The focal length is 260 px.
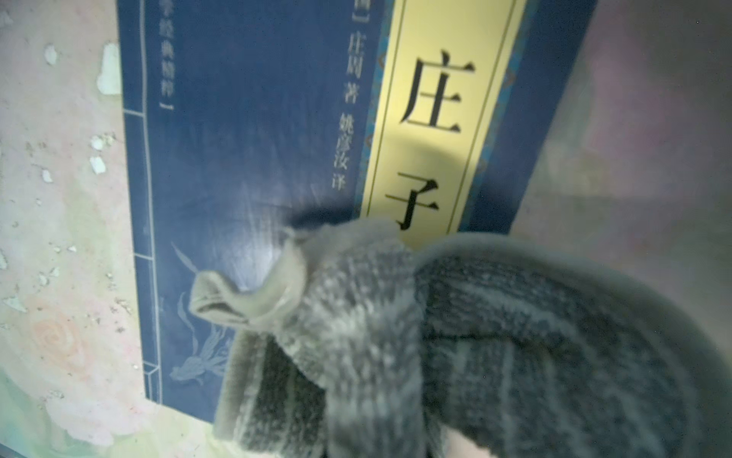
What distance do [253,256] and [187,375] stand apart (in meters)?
0.070

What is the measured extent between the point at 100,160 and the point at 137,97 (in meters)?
0.039

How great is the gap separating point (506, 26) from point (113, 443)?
265 mm

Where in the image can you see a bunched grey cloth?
(435, 337)

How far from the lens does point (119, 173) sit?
0.354 ft

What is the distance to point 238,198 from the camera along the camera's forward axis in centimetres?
9.1

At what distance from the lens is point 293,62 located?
76 millimetres

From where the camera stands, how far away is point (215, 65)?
8.1 cm

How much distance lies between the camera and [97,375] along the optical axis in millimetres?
141

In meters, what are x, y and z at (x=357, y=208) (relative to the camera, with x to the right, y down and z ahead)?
(-0.002, -0.007, 0.083)

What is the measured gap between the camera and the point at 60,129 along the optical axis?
108 mm

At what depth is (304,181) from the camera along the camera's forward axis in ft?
0.278

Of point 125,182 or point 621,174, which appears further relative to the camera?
point 125,182

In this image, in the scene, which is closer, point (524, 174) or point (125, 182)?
point (524, 174)

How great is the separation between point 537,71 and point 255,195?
9.1 centimetres

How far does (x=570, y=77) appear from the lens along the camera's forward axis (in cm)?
7.2

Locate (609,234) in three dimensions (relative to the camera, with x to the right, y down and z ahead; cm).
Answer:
(7.6, 0.1, 7.9)

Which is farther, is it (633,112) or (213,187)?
(213,187)
